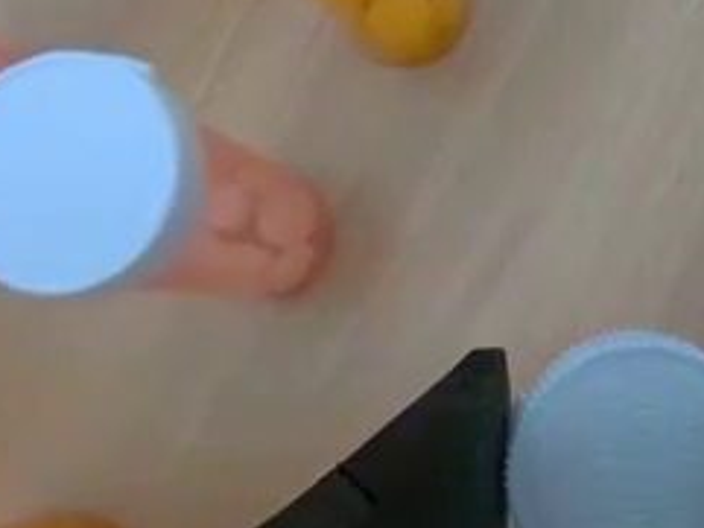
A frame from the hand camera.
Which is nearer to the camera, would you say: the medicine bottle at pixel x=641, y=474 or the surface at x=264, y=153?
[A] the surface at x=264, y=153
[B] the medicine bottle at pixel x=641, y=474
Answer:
[B]
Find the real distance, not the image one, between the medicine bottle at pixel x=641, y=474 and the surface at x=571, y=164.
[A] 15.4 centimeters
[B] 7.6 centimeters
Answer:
[B]
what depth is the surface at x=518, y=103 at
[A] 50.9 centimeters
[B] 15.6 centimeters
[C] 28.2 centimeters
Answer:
[B]
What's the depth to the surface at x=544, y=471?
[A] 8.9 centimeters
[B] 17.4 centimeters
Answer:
[A]
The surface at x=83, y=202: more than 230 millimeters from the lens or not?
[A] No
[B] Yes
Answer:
[A]
